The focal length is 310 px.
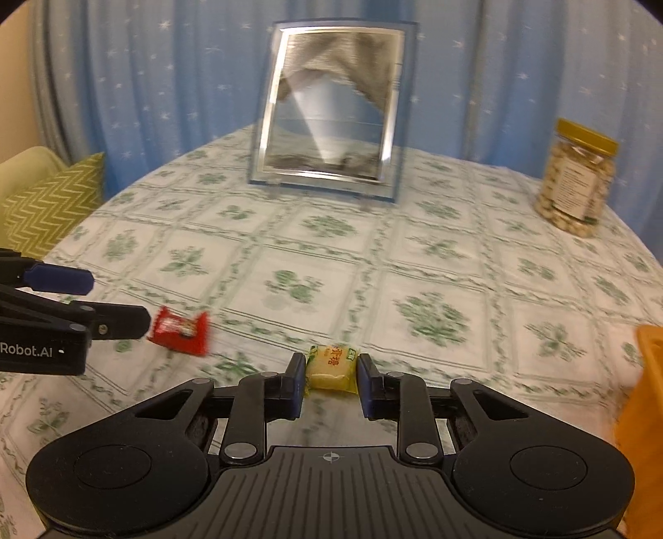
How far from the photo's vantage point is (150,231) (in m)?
0.285

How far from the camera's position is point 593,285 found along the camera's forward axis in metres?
0.226

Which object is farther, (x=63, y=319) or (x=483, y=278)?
(x=483, y=278)

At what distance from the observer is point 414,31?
0.244 m

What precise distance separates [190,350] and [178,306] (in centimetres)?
4.8

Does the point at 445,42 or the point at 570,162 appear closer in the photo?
the point at 570,162

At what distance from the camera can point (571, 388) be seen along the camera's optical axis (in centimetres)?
14.9

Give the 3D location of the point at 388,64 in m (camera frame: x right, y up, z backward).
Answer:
(0.062, 0.236, -0.264)

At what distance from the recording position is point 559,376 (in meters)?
0.158

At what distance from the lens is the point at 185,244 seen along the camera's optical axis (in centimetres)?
26.5

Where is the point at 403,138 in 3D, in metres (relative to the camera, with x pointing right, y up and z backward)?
(0.075, 0.153, -0.288)

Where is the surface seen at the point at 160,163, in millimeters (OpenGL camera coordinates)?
(-498, 363, -765)

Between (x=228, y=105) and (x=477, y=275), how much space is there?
681mm

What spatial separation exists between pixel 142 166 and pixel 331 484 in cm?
108.5

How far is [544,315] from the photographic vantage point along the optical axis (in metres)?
0.199

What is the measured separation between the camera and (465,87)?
44.5 centimetres

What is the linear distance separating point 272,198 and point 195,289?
0.500ft

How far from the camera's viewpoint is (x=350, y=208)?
31.0cm

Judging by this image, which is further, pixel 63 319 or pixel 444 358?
pixel 444 358

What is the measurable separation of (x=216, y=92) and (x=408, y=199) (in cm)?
57.9

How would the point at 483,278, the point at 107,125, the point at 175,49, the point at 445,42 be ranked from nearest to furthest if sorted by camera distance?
1. the point at 483,278
2. the point at 445,42
3. the point at 175,49
4. the point at 107,125

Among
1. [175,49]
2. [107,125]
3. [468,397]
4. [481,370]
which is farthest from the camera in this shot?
[107,125]

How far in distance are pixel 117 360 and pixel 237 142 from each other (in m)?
0.471
